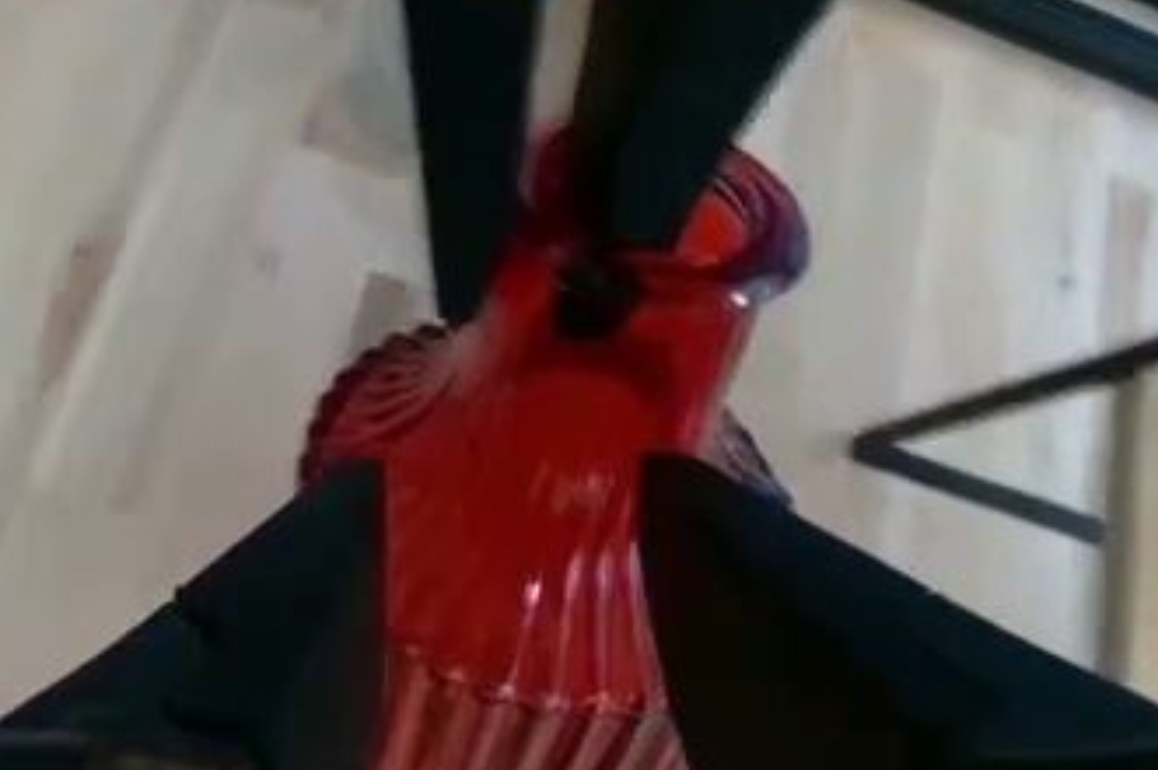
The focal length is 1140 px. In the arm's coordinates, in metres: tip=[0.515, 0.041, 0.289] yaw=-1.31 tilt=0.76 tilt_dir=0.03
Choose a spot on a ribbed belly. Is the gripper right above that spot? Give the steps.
Ribbed belly: at (509, 547)
Where the gripper would land: (539, 497)
Offset right in the image ≈ -0.001 m
Offset up in the image ≈ -0.005 m
Image right, in the arm's axes = (cos(yaw), sin(yaw)) = (cos(-1.31), sin(-1.31)) = (0.258, -0.966)
Image up, in the arm's axes = (-sin(yaw), cos(yaw)) = (0.966, 0.258)
Move = offset right × image right + offset up × image up = -0.001 × (0.258, -0.966) + (-0.005) × (0.966, 0.258) = (-0.005, 0.000) m
New position = tip + move = (0.515, 0.041) + (-0.005, 0.000) = (0.510, 0.041) m
Distance to move = √((-0.005)² + 0.000²) = 0.005 m
Lined up (within 0.02 m)? 0.005 < 0.02, so yes
